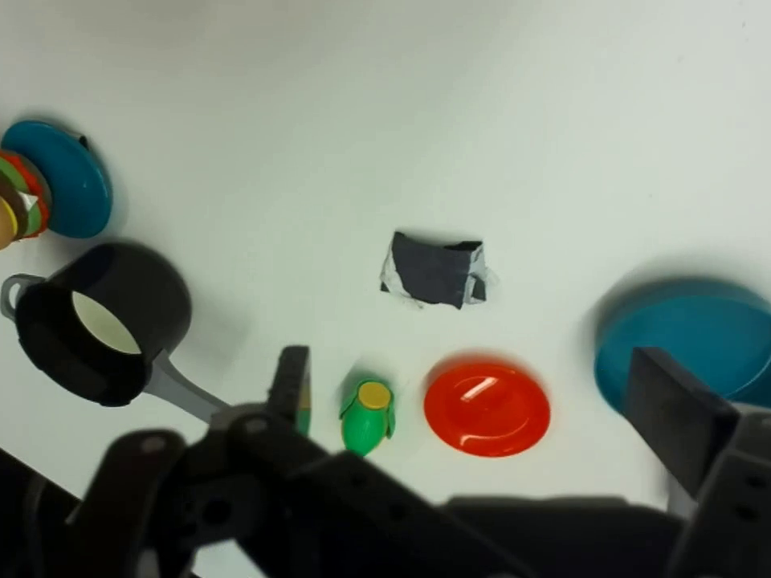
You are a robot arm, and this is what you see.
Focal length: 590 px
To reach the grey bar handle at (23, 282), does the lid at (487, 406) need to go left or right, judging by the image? Left
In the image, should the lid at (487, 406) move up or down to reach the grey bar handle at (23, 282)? Up
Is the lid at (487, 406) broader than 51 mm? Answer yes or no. Yes
